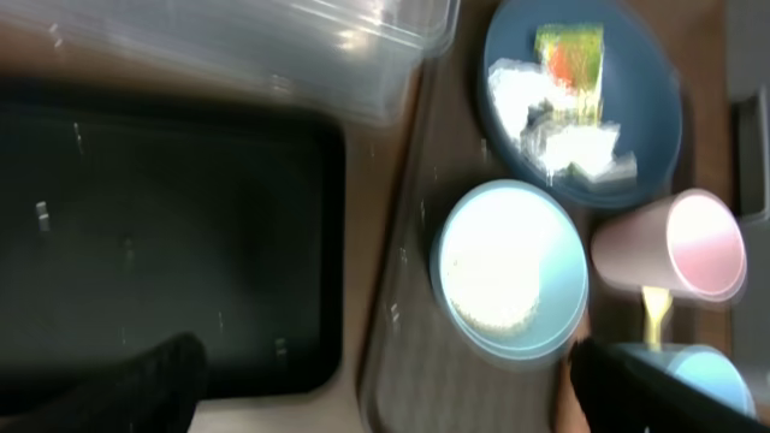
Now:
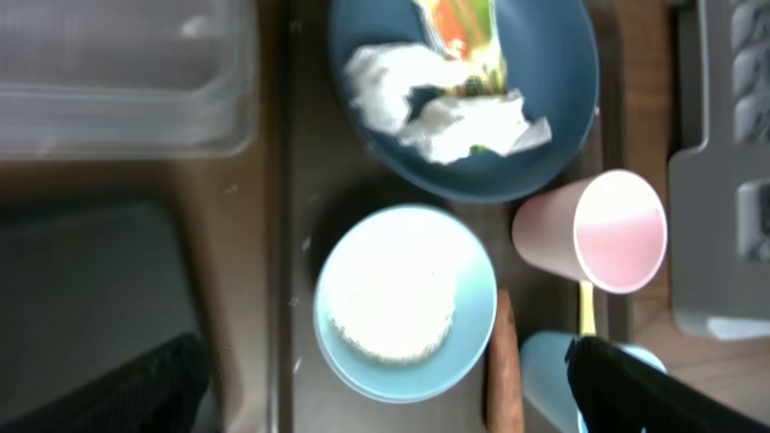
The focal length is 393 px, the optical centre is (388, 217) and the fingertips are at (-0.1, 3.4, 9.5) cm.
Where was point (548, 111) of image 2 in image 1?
[634, 148]
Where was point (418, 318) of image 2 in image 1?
[508, 297]
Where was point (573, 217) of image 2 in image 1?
[665, 225]
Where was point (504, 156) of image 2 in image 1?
[593, 179]
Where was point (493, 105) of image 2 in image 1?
[593, 130]
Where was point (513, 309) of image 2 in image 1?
[589, 316]
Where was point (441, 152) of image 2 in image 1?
[548, 155]
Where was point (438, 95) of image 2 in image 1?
[550, 112]
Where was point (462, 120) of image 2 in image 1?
[567, 134]
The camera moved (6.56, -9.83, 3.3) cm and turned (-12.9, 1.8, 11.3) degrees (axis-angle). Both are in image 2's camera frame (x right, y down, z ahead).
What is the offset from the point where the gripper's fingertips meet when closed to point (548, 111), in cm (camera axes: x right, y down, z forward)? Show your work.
Same point in image 1: (634, 148)
Lens distortion: small
Without the rotation = (634, 148) rotated by (12.9, -1.8, -11.3) degrees = (608, 4)
Shift in y = 4 - 111 = -107 px
Pixels from centre = 4 - 217 = -213 px
Depth = (focal length × move down - pixels from centre × move ahead) / shift = (393 × (-9.83) - (-213) × 3.3) / (-107) = (-3863.19 - (-702.9)) / (-107) = -3160.29 / (-107) = 29.5 cm
Right of the camera = (x - centre x) × depth / focal length = (548 - 388) × 29.5 / 393 = 12.0 cm
Down from the camera = (y - centre y) × depth / focal length = (111 - 217) × 29.5 / 393 = -8.0 cm
From the fingertips = (right, down, depth) - fingertips = (12.0, -8.0, 29.5) - (-0.1, 3.4, 9.5) = (12.1, -11.4, 20.0) cm
Between the fingers? no
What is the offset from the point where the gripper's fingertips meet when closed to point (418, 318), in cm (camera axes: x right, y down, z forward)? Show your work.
Same point in image 1: (508, 297)
Lens distortion: small
Without the rotation = (508, 297) rotated by (12.9, -1.8, -11.3) degrees = (498, 185)
Shift in y = 185 - 318 = -133 px
Pixels from centre = 185 - 217 = -32 px
Depth = (focal length × move down - pixels from centre × move ahead) / shift = (393 × (-9.83) - (-32) × 3.3) / (-133) = (-3863.19 - (-105.6)) / (-133) = -3757.59 / (-133) = 28.3 cm
Right of the camera = (x - centre x) × depth / focal length = (418 - 388) × 28.3 / 393 = 2.2 cm
Down from the camera = (y - centre y) × depth / focal length = (318 - 217) × 28.3 / 393 = 7.3 cm
From the fingertips = (right, down, depth) - fingertips = (2.2, 7.3, 28.3) - (-0.1, 3.4, 9.5) = (2.3, 3.9, 18.8) cm
Between the fingers? no
